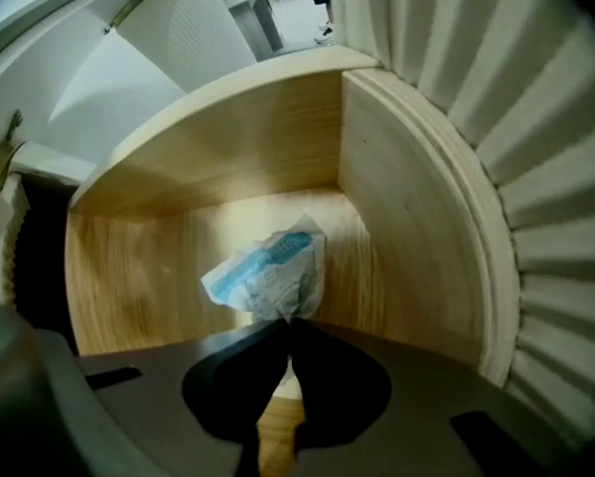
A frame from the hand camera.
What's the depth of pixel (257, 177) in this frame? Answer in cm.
about 10.9cm
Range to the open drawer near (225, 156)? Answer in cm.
about 7.9cm
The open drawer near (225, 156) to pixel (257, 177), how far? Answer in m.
about 0.031m
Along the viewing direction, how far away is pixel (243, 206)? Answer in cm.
about 14.5cm
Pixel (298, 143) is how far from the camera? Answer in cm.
about 7.5cm
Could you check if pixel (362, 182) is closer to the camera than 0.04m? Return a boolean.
false
